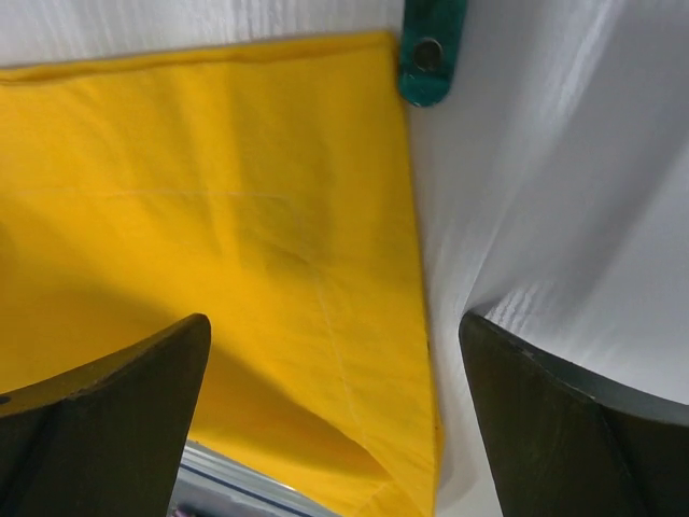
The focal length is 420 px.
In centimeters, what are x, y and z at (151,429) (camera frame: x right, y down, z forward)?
(-4.7, 4.1, 10.3)

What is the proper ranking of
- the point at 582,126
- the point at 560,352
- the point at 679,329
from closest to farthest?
the point at 582,126 → the point at 679,329 → the point at 560,352

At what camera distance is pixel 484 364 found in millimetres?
126

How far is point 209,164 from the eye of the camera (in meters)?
0.132

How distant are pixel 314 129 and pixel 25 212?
15.4 cm

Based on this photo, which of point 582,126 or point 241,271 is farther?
point 241,271

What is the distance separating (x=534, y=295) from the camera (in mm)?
130

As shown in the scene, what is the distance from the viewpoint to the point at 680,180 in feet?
0.307

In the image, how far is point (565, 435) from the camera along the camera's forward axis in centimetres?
8.1

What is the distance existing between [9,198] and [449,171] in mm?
189

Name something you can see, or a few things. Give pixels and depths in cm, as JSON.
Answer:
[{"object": "teal-handled fork", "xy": [431, 54], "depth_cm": 8.9}]

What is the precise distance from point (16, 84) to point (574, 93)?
162 millimetres

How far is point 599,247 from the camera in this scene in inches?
4.38

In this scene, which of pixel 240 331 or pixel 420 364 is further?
pixel 240 331

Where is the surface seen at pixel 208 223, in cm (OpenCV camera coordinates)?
(-4.9, -1.4, 15.2)

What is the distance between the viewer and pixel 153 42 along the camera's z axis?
0.362ft

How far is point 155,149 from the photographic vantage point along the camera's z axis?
0.135 metres

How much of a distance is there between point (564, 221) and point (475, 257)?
27 millimetres
